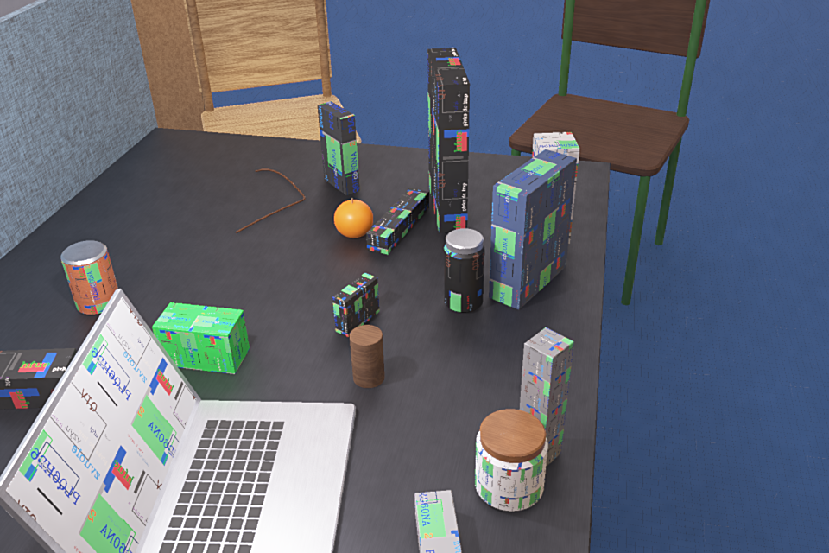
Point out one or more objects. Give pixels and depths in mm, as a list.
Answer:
- can (89, 276): 1338 mm
- cylinder (367, 356): 1181 mm

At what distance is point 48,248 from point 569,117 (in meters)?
1.537

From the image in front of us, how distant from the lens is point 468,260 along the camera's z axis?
130.2 centimetres

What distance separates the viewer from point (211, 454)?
3.589 feet

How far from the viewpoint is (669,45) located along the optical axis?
7.742 feet

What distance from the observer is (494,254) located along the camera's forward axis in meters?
1.347

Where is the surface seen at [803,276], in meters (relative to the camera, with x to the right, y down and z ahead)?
(1.223, 0.001, 2.527)

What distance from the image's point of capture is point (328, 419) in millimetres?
1147

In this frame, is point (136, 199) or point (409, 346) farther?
point (136, 199)

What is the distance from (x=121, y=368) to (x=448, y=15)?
4252 mm

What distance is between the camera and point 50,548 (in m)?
0.838

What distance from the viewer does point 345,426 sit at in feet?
3.723

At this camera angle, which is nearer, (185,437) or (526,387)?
(526,387)

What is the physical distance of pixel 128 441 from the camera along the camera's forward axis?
1.002 metres

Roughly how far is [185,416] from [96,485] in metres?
0.217

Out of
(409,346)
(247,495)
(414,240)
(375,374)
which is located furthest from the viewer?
(414,240)

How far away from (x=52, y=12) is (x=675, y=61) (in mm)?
3325

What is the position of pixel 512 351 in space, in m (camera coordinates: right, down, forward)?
(0.156, 0.119, 1.282)
